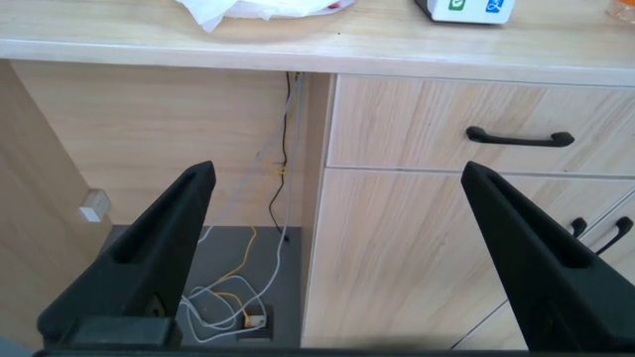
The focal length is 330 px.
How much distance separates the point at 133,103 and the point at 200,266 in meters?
0.595

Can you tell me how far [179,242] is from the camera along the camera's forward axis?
0.320 feet

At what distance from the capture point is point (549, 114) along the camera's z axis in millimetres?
387

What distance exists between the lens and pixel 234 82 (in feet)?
2.811

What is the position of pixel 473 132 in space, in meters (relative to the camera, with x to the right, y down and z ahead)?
(0.185, -0.062, 0.382)

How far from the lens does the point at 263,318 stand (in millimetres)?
1083

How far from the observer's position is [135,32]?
334 mm

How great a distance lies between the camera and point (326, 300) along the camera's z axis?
27.77 inches

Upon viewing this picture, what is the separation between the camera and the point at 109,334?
0.063m

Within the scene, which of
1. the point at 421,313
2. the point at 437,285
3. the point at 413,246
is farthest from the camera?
the point at 421,313

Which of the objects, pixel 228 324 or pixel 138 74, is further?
pixel 228 324

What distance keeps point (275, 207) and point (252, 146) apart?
29.5 centimetres

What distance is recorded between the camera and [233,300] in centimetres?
111.1

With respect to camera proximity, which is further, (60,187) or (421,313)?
(60,187)

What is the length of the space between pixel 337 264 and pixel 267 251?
2.211 ft

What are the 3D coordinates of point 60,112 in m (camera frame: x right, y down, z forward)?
(-0.729, -0.207, 0.924)

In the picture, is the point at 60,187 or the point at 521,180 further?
the point at 60,187

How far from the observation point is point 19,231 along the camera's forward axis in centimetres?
87.8

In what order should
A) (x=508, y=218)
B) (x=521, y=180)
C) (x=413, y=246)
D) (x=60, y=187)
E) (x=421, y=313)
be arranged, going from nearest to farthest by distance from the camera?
(x=508, y=218) → (x=521, y=180) → (x=413, y=246) → (x=421, y=313) → (x=60, y=187)

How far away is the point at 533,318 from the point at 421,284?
617mm

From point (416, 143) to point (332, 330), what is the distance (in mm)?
605

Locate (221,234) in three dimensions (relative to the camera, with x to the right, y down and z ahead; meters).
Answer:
(-0.364, 0.191, 1.259)

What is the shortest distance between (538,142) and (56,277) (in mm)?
1282
